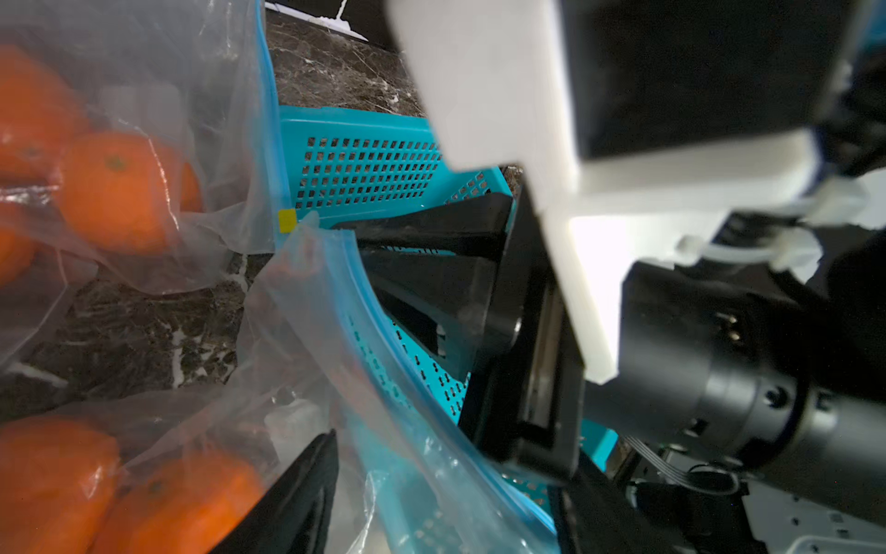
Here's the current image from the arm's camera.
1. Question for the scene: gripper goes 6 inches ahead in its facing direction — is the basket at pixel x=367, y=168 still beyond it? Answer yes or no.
Yes
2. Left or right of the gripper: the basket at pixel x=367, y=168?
left
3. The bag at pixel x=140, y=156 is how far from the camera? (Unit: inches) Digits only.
7.6
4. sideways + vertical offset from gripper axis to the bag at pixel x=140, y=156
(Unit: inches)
left: 7.3; up: 2.3
